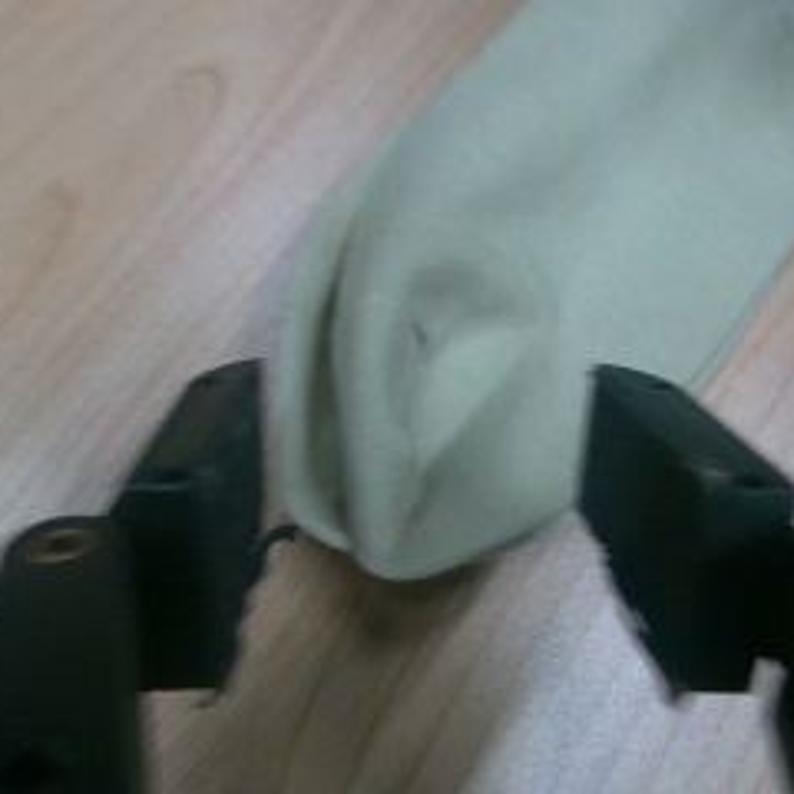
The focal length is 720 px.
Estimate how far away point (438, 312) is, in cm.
11.1
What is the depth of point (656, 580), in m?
0.077
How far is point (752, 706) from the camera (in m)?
0.120
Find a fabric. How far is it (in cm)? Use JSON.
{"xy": [564, 233], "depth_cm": 13.4}
